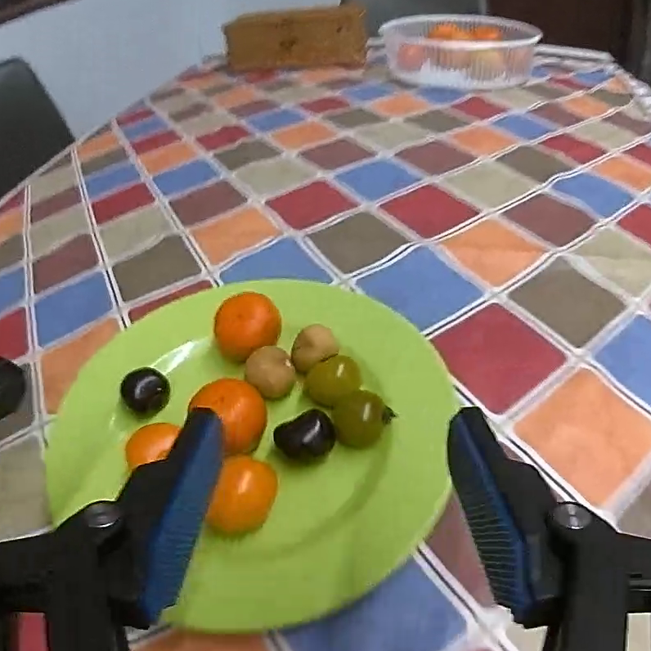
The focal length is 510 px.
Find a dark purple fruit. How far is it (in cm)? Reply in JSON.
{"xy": [303, 439], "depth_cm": 22.8}
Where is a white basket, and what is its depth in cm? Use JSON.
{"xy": [416, 59], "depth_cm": 70.5}
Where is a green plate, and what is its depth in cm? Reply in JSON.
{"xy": [348, 517], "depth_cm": 20.8}
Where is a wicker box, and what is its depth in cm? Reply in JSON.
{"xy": [325, 33], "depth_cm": 80.2}
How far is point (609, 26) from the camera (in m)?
1.837
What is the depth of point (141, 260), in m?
0.404
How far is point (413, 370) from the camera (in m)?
0.263
